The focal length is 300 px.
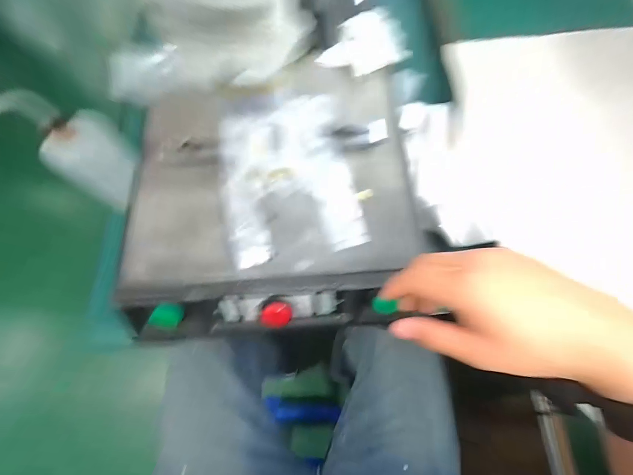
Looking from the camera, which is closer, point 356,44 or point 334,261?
point 334,261

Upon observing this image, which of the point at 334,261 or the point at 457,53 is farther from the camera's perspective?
the point at 457,53

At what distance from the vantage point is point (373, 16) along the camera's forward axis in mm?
456

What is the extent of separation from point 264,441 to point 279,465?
0.134 feet

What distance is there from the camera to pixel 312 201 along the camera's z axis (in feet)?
1.218

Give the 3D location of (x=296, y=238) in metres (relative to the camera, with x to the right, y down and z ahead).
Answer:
(-0.024, 0.002, 0.356)

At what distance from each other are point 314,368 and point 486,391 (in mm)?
514

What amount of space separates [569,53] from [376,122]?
33.0 centimetres

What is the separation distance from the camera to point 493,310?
20.3 cm

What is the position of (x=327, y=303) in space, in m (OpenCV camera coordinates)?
(0.014, 0.084, 0.375)

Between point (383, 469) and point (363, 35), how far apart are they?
2.108 feet

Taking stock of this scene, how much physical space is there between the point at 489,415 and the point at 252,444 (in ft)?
1.887

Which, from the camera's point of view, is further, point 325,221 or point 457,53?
point 457,53

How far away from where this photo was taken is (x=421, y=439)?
43.9 centimetres

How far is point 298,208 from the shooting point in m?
0.368

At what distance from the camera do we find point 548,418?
32.1cm

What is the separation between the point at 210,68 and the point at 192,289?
24.0 centimetres

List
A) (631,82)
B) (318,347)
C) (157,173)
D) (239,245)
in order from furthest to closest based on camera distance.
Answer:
(318,347) → (631,82) → (157,173) → (239,245)

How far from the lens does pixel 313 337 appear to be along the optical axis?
3.335 ft

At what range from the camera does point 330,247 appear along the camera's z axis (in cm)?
35.5

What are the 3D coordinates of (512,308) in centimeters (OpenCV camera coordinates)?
(13.2, 4.8, 20.0)

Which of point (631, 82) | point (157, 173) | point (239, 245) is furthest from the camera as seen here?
point (631, 82)

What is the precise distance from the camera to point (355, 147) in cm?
38.2
